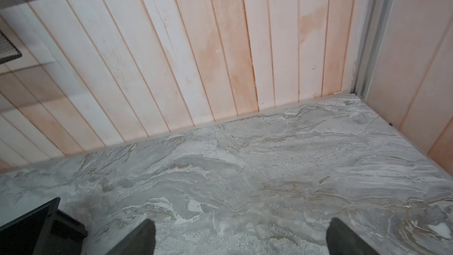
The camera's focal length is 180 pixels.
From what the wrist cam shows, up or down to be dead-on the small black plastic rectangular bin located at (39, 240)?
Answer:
down
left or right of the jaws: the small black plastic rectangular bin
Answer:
left
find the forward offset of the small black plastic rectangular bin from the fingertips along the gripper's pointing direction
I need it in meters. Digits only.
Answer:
0.094
